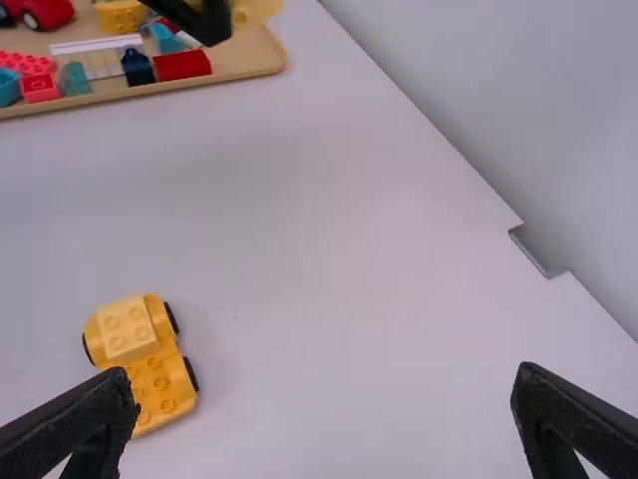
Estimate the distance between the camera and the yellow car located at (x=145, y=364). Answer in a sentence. By my estimate, the yellow car located at (x=145, y=364) is 10.5 inches from the camera.
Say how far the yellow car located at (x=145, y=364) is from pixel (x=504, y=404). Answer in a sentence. The segment joining the yellow car located at (x=145, y=364) and pixel (x=504, y=404) has a length of 10.7 inches.
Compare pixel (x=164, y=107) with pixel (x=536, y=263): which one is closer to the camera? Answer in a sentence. Between pixel (x=164, y=107) and pixel (x=536, y=263), the one more in the foreground is pixel (x=536, y=263).
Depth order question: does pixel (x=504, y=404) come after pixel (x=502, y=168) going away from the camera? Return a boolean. False
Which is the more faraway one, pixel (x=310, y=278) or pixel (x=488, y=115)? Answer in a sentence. Ranking pixel (x=310, y=278) and pixel (x=488, y=115) by depth, the farther comes out as pixel (x=488, y=115).
